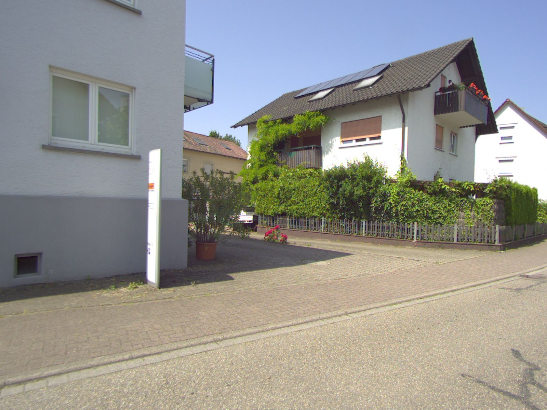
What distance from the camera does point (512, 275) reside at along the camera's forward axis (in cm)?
806

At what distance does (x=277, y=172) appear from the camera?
2127 cm

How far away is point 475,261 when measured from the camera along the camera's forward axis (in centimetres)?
969

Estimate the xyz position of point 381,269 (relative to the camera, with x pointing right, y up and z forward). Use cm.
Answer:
(249, -144, 779)

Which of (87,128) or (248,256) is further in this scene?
(248,256)

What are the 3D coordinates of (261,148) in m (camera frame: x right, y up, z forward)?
(-0.77, 3.49, 21.46)

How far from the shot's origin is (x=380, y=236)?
14039 millimetres

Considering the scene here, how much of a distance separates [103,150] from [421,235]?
1165 centimetres

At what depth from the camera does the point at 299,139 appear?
922 inches

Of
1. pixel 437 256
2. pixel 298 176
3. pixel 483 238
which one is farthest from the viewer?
pixel 298 176

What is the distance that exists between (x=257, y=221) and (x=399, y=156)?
8.14 m

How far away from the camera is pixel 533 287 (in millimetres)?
6771

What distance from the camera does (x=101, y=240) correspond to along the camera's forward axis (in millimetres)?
6211

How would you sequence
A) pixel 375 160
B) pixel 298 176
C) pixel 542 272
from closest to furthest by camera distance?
1. pixel 542 272
2. pixel 375 160
3. pixel 298 176

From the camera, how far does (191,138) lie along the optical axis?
3656 cm

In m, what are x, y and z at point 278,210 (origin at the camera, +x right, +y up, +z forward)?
(0.28, -0.28, 17.87)

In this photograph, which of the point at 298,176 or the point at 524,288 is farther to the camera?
the point at 298,176

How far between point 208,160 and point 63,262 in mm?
30884

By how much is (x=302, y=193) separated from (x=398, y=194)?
4793 mm

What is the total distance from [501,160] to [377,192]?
63.7ft

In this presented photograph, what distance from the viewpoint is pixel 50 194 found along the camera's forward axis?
5.69m

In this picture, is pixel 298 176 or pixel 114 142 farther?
pixel 298 176

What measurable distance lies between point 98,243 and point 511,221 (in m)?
15.5
